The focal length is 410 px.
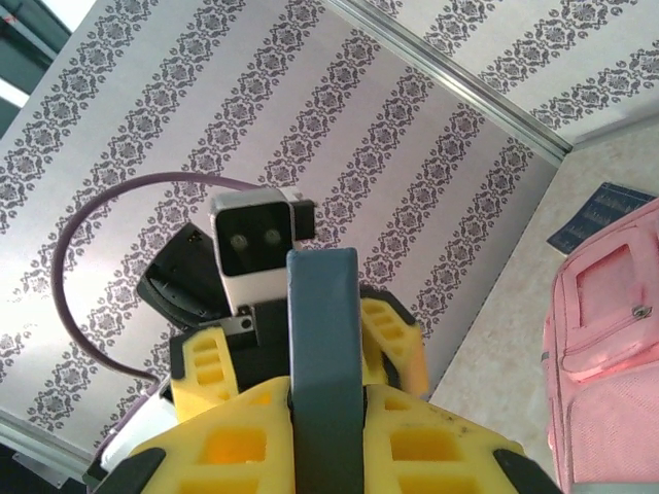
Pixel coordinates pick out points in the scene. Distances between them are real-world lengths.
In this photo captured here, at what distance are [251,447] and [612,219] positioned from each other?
0.672 meters

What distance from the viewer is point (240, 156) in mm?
799

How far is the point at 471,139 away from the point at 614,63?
0.927ft

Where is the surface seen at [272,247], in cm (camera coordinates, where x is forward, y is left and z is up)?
(22.3, 3.1, 0.2)

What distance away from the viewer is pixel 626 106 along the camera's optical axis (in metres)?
0.683

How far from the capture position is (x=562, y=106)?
2.515 feet

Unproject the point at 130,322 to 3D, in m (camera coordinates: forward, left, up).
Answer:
(0.772, 0.382, -0.137)

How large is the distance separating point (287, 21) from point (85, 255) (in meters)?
0.607

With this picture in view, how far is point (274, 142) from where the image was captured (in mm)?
808

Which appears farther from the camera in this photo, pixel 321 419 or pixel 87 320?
pixel 87 320

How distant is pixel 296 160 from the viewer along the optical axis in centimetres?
81.4

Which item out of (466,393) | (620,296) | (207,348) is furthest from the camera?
(466,393)

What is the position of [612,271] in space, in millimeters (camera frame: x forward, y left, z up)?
(414, -292, -20)

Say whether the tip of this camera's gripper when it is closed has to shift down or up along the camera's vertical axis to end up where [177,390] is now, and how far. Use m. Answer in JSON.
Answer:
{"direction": "down", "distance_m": 0.021}

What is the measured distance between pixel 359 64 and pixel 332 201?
28.9 centimetres

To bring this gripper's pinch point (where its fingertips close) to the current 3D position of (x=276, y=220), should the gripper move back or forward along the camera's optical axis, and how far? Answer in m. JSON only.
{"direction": "forward", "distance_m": 0.124}

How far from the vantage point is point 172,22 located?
782 mm

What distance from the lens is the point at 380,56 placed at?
83.6cm

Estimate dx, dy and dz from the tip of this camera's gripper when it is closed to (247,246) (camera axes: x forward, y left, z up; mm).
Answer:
(125, 45, 38)

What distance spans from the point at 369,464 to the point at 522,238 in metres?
0.836

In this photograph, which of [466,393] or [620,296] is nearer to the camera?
[620,296]

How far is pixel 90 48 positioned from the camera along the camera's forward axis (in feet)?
2.503

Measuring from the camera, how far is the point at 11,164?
74.6 cm

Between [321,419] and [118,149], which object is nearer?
[321,419]

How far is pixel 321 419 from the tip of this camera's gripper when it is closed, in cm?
2.0

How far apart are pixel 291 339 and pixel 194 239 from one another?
23.3 centimetres

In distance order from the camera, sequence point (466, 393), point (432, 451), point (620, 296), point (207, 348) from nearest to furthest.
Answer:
point (432, 451), point (207, 348), point (620, 296), point (466, 393)
